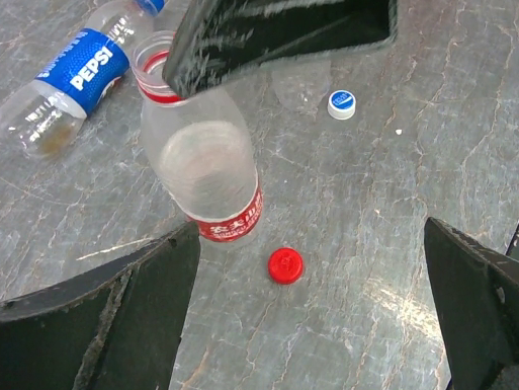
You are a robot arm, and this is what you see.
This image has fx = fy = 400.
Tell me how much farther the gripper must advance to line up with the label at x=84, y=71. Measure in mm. 257 millimetres.
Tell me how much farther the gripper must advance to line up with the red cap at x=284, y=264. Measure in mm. 90 millimetres.
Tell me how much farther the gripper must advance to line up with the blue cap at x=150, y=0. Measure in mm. 375 millimetres.
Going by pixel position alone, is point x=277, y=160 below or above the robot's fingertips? Above.
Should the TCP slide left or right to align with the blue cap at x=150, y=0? Left.
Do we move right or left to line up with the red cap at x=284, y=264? Left.
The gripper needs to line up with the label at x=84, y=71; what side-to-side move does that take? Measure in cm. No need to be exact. Left by 23 centimetres.
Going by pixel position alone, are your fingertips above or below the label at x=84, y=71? Below.
